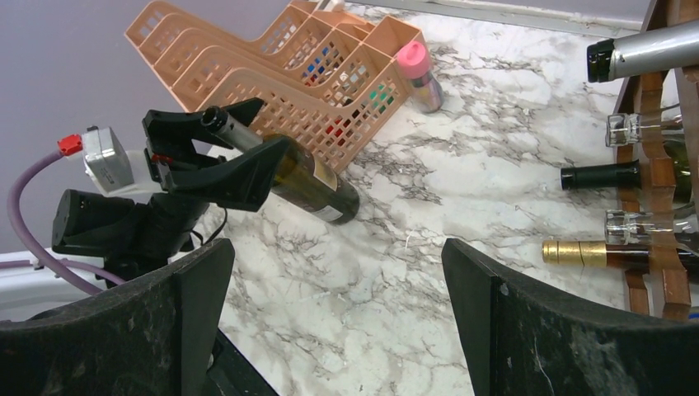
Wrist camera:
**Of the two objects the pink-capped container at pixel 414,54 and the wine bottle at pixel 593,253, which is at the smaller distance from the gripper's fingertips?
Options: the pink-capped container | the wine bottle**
the wine bottle

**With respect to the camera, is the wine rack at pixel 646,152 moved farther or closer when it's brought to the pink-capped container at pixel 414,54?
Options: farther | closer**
farther

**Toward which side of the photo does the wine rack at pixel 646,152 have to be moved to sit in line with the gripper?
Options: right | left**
left

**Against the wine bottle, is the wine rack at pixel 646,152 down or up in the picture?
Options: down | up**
up

